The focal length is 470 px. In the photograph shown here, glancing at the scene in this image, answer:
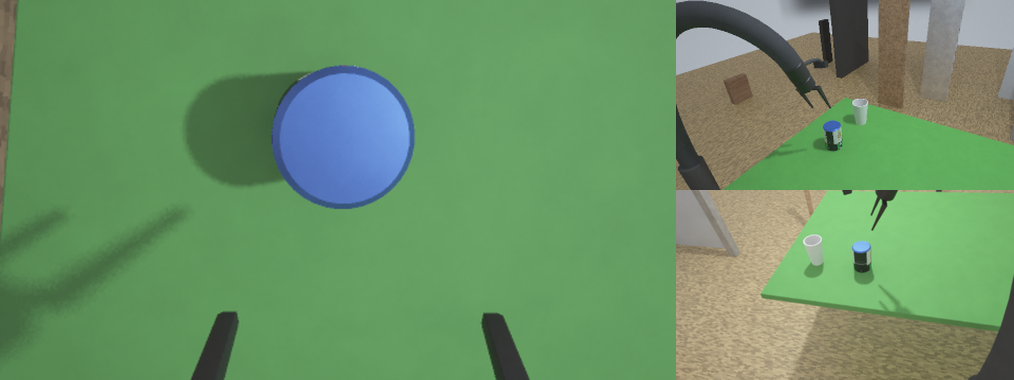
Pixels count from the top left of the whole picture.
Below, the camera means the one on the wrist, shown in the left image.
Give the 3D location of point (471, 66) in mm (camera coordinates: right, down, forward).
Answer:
(100, -93, 346)

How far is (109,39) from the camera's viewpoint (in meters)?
0.31

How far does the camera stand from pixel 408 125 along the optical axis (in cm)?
23.9

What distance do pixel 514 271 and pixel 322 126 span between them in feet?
0.79

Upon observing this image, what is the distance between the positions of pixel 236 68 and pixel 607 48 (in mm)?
281

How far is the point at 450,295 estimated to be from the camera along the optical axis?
1.264 feet

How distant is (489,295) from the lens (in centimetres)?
38.9

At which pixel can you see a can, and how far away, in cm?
(343, 136), 23.5 cm

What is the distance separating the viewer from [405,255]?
373 millimetres

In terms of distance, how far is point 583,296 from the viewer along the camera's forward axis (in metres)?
0.40

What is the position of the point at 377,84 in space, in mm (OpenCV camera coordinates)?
(19, -52, 232)

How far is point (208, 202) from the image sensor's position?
13.62 inches

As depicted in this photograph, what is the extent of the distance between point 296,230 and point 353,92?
0.508 feet

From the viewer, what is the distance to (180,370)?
1.221 ft

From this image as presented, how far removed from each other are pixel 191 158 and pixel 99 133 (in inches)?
2.43
